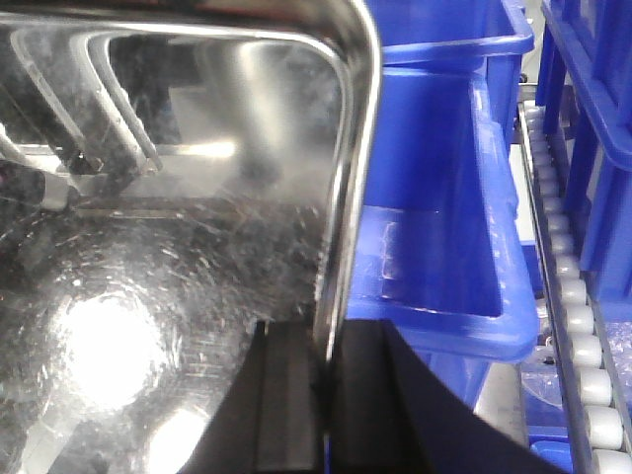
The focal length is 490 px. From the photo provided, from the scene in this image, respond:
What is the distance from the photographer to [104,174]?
0.19 m

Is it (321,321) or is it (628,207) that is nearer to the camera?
(321,321)

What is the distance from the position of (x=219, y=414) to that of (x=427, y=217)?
0.54 meters

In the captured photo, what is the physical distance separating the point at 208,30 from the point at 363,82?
59 mm

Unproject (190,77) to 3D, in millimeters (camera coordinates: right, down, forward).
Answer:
(-44, -51, 175)

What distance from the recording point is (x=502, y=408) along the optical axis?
41.2cm

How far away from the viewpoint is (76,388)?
16.4 centimetres

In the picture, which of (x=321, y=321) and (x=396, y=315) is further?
(x=396, y=315)

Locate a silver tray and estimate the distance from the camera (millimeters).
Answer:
(178, 197), 180 millimeters

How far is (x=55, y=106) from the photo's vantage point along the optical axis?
193 mm

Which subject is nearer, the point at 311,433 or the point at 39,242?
the point at 311,433

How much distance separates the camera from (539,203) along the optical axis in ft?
1.97

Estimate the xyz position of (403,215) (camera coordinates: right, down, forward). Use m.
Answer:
(0.111, -0.007, 0.613)

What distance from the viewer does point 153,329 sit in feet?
0.53

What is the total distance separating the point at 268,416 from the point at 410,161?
51.5 centimetres

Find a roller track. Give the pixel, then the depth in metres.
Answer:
(569,287), 0.475 metres

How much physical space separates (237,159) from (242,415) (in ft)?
0.35

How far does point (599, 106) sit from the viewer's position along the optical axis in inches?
15.92

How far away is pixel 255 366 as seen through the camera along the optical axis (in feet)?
0.33
